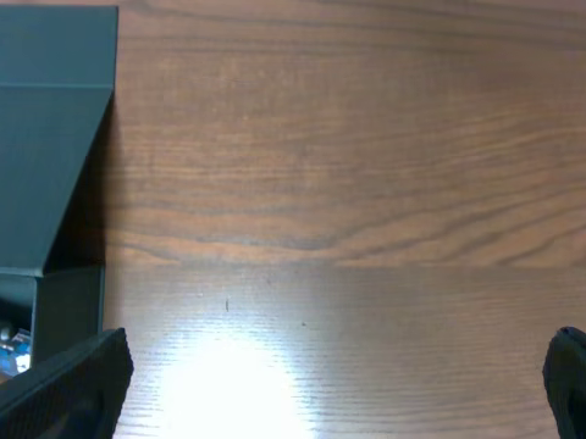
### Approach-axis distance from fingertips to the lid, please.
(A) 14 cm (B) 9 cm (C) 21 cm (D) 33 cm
(D) 33 cm

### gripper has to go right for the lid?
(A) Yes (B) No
(B) No

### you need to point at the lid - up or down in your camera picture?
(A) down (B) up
(B) up

